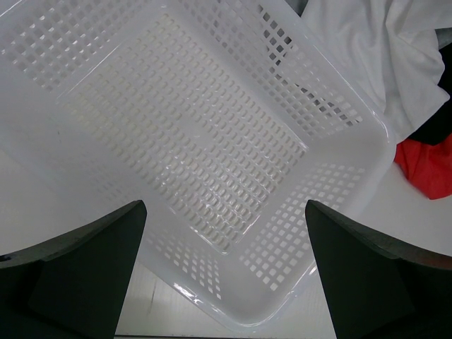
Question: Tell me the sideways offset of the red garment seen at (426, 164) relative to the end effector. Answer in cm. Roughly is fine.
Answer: Best guess: 29 centimeters right.

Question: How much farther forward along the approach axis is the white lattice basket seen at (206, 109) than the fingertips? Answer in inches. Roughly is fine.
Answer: 8 inches or so.

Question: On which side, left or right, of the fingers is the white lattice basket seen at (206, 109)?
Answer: left

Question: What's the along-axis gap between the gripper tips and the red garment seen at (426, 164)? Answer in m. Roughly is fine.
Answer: Approx. 0.18 meters.

